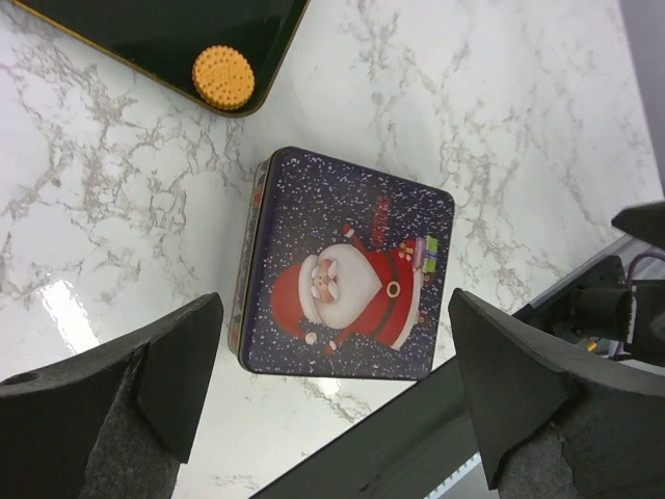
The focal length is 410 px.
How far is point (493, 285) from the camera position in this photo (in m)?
0.47

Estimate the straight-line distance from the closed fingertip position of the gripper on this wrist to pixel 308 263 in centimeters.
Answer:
15.6

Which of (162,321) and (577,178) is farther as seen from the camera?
(577,178)

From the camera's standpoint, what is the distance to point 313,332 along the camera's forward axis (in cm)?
30.6

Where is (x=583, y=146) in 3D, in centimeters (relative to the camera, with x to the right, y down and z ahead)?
(32.3, -13.9, 53.1)

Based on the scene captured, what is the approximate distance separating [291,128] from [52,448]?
1.085 ft

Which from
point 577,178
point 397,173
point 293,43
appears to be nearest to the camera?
point 293,43

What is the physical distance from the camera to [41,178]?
0.933 feet

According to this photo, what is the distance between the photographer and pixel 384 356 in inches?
13.07

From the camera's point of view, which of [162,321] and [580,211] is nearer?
[162,321]

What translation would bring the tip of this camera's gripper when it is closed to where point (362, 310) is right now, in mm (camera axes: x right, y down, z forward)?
(20, 28, 173)

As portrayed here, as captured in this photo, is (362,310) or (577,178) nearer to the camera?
(362,310)

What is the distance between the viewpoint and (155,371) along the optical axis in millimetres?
95

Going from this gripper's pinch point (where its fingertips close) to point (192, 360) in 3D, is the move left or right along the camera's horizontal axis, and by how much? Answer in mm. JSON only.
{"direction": "left", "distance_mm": 41}

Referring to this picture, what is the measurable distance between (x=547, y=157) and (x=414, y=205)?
10.40 inches

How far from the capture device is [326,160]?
0.31 m

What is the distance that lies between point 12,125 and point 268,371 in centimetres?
24.6

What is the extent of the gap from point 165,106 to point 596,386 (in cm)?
33.7

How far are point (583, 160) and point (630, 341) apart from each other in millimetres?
240

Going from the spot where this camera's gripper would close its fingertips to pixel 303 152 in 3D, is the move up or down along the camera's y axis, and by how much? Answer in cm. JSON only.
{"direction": "up", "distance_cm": 9.2}

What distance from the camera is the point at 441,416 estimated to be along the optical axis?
0.43m

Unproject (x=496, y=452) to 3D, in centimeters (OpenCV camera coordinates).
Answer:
(4.2, 5.3, 10.7)

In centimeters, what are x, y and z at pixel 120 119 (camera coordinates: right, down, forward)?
(-16.5, -10.0, 30.5)

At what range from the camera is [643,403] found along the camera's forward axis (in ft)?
0.18

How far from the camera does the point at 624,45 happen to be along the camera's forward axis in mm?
569

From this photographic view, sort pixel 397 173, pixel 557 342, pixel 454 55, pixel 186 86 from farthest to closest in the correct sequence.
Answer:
pixel 454 55, pixel 397 173, pixel 186 86, pixel 557 342

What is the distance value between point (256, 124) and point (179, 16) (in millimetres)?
99
